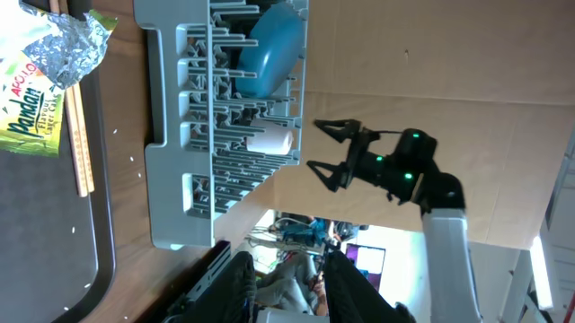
<question>Move the jaws to point at the yellow-green snack wrapper at (30,95): how far each way?</question>
<answer>left by 22.3 centimeters, up by 1.4 centimeters</answer>
<question>How far must the end effector move forward until its tips are level with the yellow-green snack wrapper at (30,95)?</question>
<answer>approximately 17.7 centimeters</answer>
